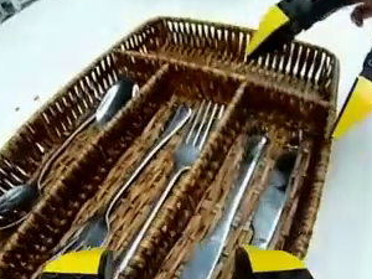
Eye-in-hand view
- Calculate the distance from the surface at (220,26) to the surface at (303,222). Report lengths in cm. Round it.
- about 25 cm
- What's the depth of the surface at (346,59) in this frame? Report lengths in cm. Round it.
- about 34 cm
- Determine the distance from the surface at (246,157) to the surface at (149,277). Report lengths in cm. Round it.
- about 13 cm
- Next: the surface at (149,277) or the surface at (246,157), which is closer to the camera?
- the surface at (149,277)
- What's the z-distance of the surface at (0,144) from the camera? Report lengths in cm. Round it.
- about 27 cm
